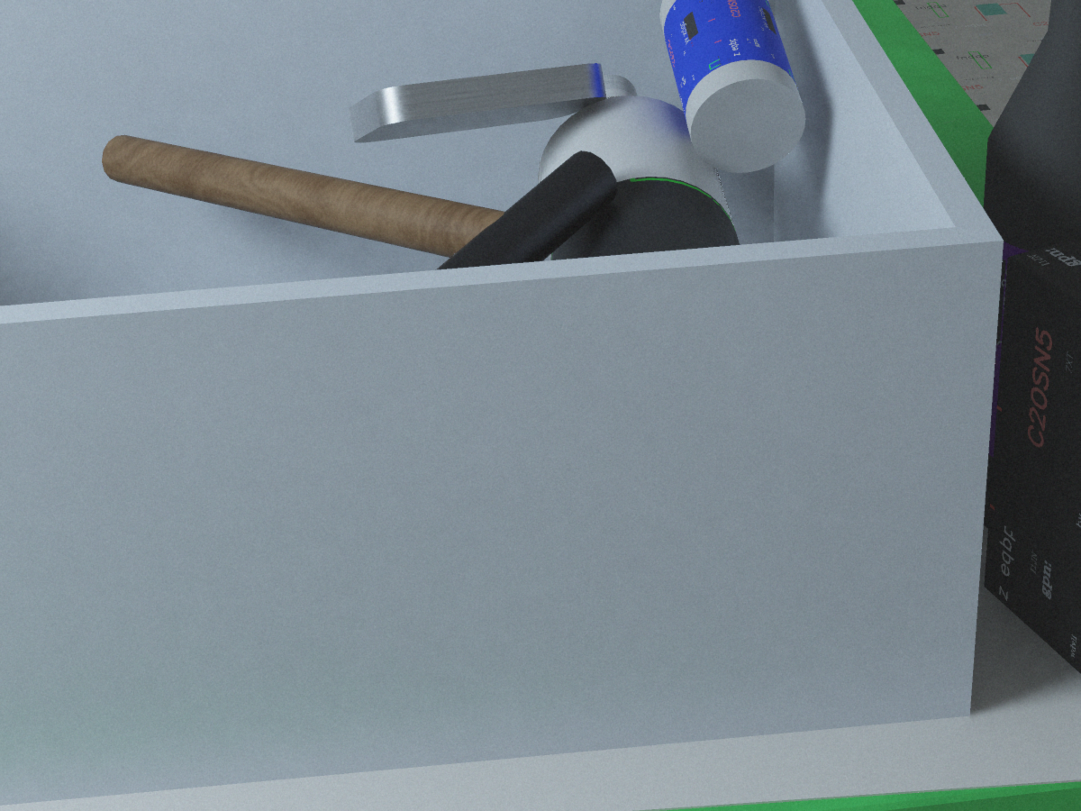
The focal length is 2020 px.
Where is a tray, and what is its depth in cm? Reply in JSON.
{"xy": [476, 102], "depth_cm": 93.7}
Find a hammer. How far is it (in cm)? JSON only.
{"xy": [376, 205], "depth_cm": 91.5}
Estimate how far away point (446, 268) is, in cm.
84.6
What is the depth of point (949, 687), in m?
0.83
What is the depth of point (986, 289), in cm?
73.8
